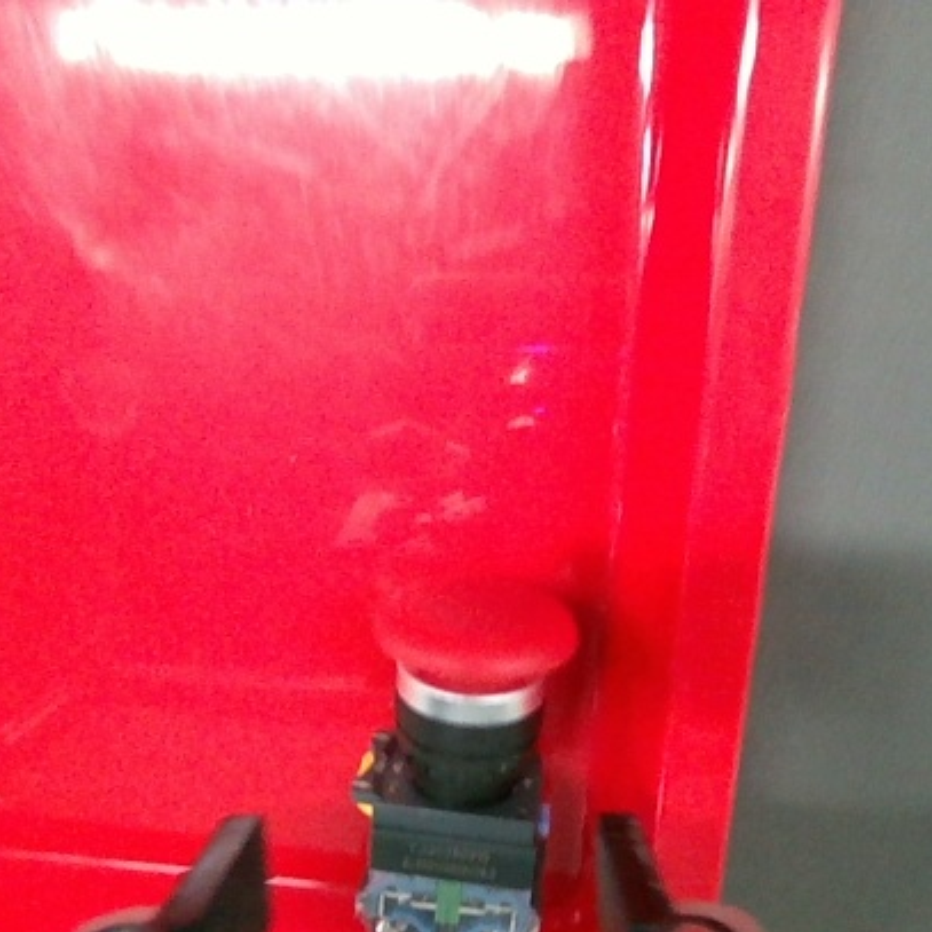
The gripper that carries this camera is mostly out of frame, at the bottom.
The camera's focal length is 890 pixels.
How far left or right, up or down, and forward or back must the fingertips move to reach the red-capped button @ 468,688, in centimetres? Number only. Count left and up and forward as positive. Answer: (-0.7, 3.7, 0.8)
